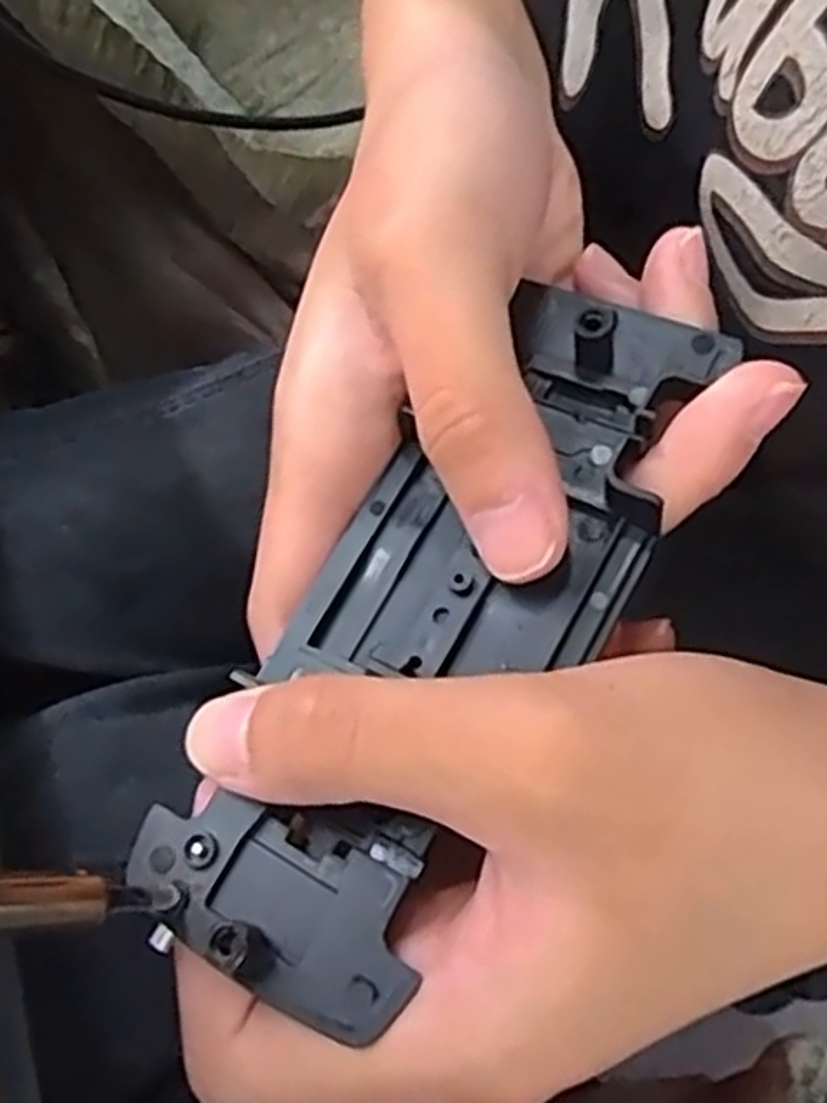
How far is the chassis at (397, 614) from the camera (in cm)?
15.9
